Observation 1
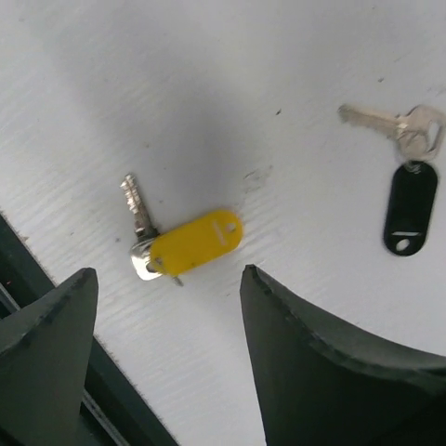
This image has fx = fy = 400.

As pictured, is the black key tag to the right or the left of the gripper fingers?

Right

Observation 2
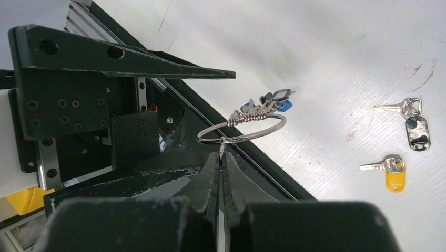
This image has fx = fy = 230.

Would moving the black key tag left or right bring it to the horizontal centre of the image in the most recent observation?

Left

